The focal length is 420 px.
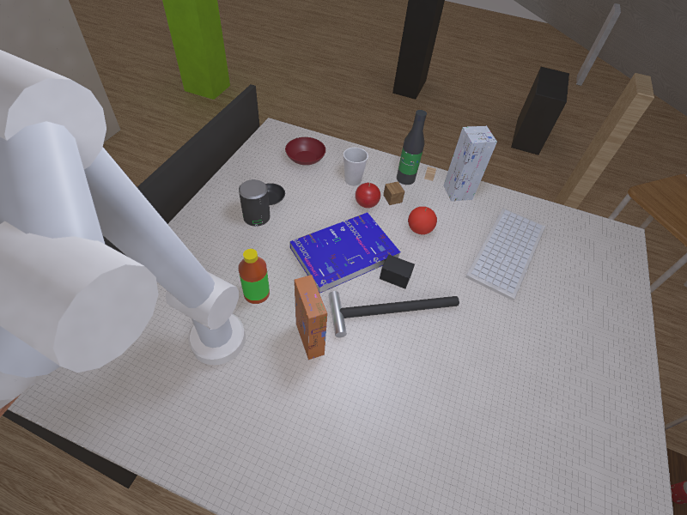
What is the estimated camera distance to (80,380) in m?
0.845

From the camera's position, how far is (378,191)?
3.863ft

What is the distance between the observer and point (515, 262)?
1101 mm

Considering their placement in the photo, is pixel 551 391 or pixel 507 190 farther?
pixel 507 190

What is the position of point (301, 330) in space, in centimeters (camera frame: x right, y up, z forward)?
(-8.9, -15.5, 89.0)

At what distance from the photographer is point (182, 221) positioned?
1133mm

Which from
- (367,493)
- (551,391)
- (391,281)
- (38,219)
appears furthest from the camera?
(391,281)

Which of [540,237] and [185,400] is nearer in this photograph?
[185,400]

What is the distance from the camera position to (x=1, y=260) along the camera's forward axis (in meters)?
0.289

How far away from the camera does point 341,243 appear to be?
42.83 inches

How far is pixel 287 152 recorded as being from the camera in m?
1.309

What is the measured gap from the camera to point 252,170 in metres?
1.286

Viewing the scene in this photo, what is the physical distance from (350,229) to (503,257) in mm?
415

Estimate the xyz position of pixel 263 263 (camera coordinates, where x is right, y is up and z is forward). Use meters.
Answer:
(-0.177, -0.012, 0.920)

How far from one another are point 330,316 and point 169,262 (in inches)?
18.09

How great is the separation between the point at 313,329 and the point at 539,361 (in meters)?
0.530

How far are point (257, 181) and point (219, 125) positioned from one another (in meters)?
0.320
